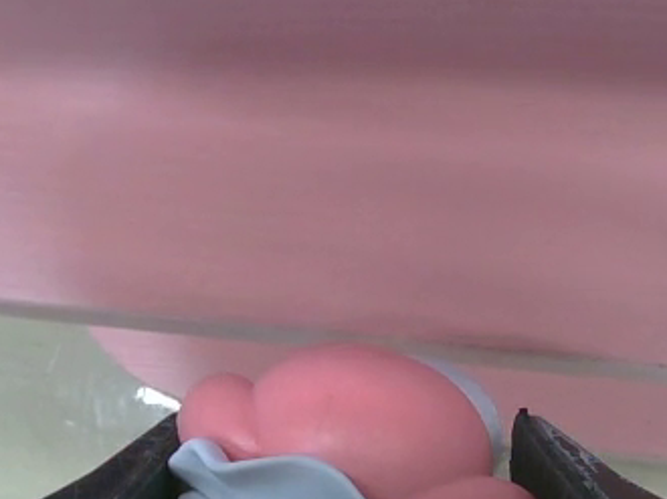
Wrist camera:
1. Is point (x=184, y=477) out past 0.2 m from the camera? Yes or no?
no
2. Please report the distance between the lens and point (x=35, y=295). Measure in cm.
19.3 cm
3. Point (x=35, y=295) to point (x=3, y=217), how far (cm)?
2.4 cm
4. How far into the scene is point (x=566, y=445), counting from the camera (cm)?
12.0 cm
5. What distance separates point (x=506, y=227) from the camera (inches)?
7.0 in
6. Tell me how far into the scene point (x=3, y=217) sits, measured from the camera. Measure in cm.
20.2 cm
